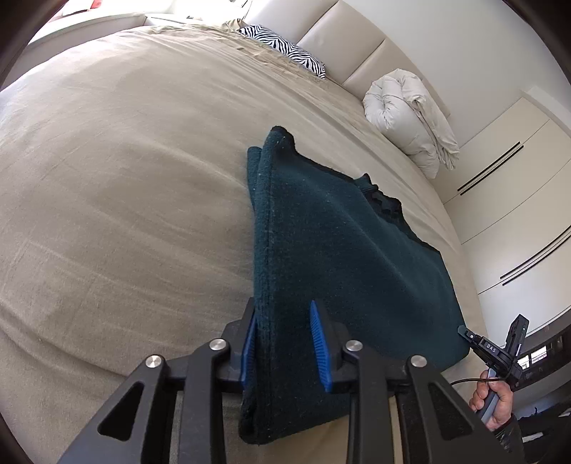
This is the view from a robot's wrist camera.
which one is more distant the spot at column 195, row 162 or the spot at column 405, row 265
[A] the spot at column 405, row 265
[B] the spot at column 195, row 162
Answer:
[A]
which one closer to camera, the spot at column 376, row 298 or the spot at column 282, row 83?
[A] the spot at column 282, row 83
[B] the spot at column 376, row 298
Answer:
[B]
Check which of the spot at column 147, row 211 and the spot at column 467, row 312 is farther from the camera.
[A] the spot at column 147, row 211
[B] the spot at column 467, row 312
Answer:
[B]
